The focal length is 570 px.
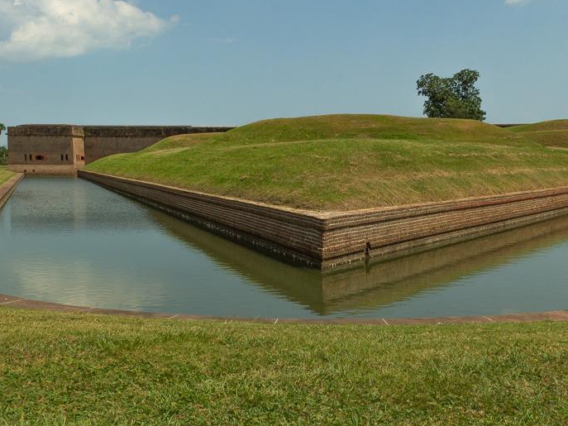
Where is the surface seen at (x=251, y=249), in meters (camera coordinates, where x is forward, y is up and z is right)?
(17.45, -1.12, -0.98)

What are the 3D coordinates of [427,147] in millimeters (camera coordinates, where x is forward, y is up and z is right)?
(29560, 3382, 7469)

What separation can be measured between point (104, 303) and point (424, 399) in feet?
25.4

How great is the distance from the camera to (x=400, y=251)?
56.5 ft

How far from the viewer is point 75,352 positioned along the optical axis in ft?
18.0

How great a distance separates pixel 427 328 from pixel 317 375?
9.63 ft

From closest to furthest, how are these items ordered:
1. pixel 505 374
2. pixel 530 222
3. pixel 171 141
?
pixel 505 374 → pixel 530 222 → pixel 171 141

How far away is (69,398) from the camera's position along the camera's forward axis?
4.60m

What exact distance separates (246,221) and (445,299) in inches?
352

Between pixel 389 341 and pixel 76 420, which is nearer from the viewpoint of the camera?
pixel 76 420

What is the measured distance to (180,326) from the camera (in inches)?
283

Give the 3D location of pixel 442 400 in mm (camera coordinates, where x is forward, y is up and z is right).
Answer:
(4527, -1504, 1272)

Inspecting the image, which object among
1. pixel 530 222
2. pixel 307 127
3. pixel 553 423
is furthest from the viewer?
pixel 307 127

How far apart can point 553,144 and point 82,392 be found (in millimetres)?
59762

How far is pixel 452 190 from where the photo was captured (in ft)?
75.3

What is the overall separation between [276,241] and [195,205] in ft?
28.5

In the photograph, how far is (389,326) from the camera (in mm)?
7774

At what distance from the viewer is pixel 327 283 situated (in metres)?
13.1

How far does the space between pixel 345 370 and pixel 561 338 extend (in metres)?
2.71

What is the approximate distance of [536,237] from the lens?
67.1ft

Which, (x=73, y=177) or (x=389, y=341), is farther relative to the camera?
(x=73, y=177)

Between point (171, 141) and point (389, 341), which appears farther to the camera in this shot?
point (171, 141)

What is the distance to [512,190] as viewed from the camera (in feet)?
87.3
